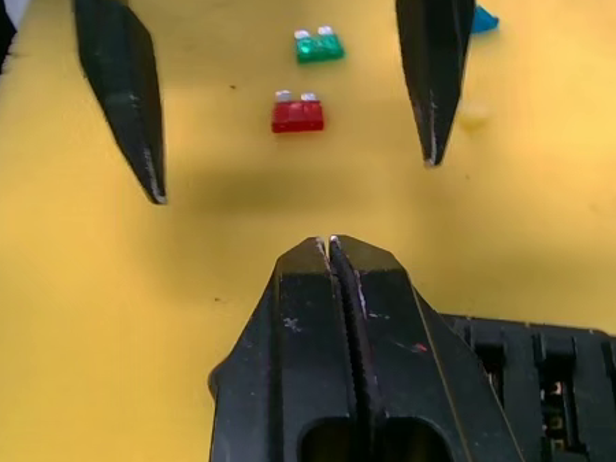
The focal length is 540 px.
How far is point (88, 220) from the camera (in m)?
0.169
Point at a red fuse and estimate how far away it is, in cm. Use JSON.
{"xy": [294, 114], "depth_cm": 18.2}
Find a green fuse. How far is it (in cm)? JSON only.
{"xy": [325, 45], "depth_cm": 20.0}
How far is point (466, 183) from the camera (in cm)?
16.8
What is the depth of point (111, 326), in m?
0.150
